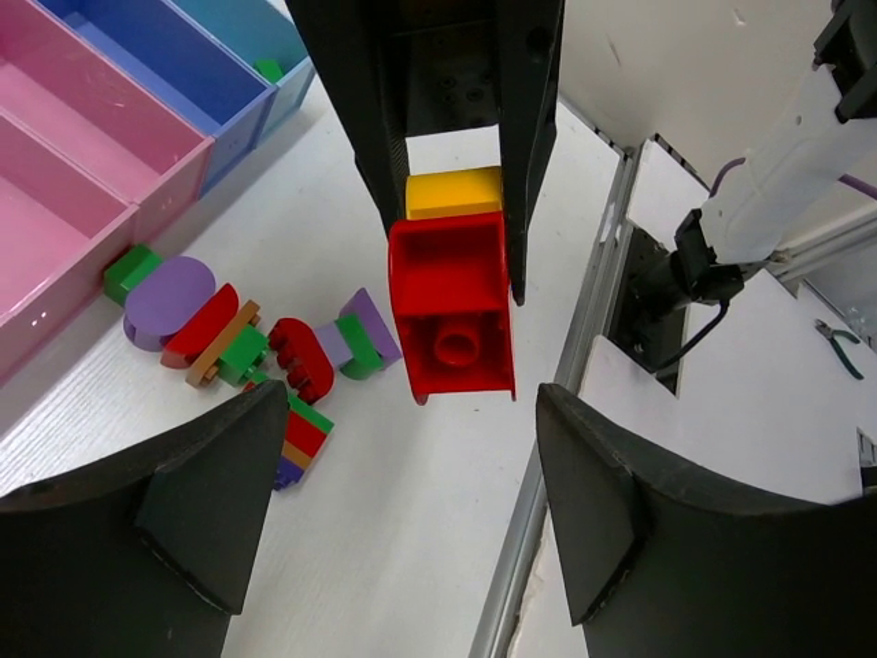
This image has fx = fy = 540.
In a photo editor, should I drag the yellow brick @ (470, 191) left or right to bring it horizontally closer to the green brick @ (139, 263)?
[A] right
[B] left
[B]
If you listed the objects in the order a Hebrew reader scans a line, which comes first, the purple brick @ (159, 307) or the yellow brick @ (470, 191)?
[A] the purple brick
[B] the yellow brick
[B]
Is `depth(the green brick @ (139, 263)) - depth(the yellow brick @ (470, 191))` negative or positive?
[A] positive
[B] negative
[A]
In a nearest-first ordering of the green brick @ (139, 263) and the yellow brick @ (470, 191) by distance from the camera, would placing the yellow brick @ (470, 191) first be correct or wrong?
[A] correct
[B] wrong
[A]
